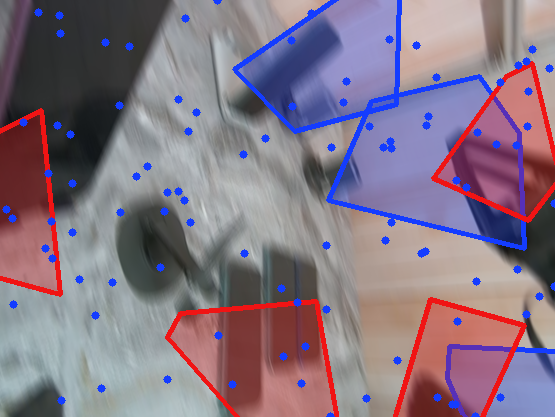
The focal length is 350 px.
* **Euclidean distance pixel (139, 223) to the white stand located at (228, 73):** 25.6cm
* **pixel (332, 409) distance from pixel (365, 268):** 36.4cm
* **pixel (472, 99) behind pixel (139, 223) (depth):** 56.3cm
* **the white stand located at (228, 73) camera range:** 47.3cm
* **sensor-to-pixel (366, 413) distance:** 72.3cm
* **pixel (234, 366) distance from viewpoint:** 37.9cm
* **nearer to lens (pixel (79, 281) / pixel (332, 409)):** Pixel (79, 281)
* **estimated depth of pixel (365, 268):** 89.5cm
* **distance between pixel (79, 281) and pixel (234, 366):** 19.5cm
